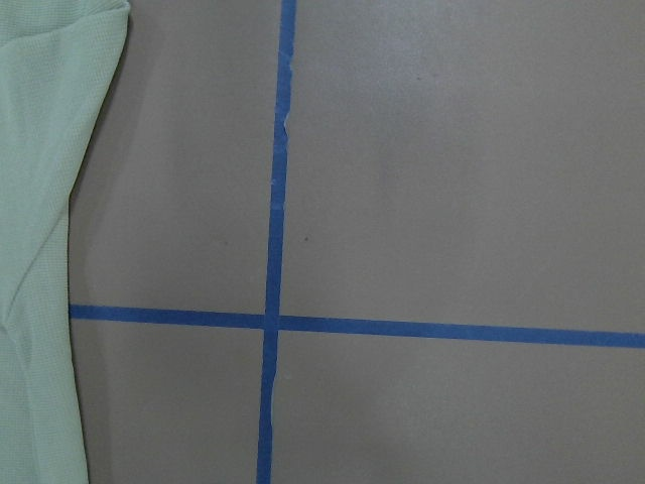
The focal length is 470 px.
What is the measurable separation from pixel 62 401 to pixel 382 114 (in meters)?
0.290

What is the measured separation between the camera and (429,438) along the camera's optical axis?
1.027 feet

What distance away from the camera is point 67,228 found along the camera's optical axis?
32.0cm

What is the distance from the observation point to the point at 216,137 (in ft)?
1.040

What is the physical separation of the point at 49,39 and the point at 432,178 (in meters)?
0.280

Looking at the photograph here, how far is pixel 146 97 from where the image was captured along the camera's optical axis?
0.319 m

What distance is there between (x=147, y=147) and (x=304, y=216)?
0.386ft

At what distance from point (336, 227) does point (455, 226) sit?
3.12 inches

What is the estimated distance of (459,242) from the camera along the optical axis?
311mm

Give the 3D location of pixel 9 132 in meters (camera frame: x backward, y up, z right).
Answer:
(-0.323, 0.075, -0.219)

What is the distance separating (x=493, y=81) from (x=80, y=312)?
1.054 ft

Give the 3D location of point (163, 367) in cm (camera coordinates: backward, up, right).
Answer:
(-31.9, -8.7, -11.0)

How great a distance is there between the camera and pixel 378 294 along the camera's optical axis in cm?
31.3

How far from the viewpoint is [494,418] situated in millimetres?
311

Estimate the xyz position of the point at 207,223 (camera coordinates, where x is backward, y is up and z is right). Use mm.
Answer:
(-317, 12, -79)

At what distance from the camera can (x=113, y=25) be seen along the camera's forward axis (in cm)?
31.6

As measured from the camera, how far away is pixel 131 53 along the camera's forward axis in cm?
32.0

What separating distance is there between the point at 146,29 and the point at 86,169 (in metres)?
0.105
